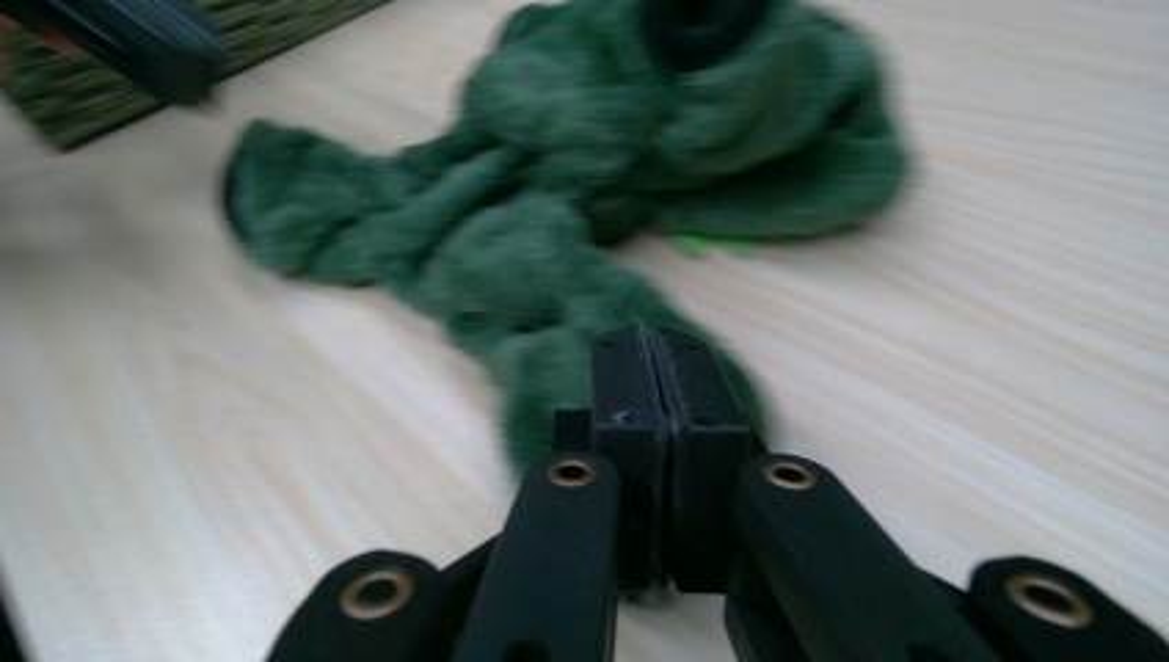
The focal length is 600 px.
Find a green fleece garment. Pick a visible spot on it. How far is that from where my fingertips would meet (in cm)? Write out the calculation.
Where the fingertips would meet: pixel (630, 365), depth ≈ 11.2 cm
Green fleece garment: pixel (602, 144), depth ≈ 19.2 cm
Forward = object depth − fingertip depth = 19.2 − 11.2 = 8.0 cm
Right of the fingertips ≈ -0.3 cm
Down from the fingertips ≈ -6.6 cm
Straight-line distance = √(forward² + right² + down²) = √(8.0² + (-0.3)² + (-6.6)²) = 10.4 cm
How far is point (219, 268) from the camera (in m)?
0.244
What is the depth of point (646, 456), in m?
0.075
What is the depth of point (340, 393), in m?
0.198
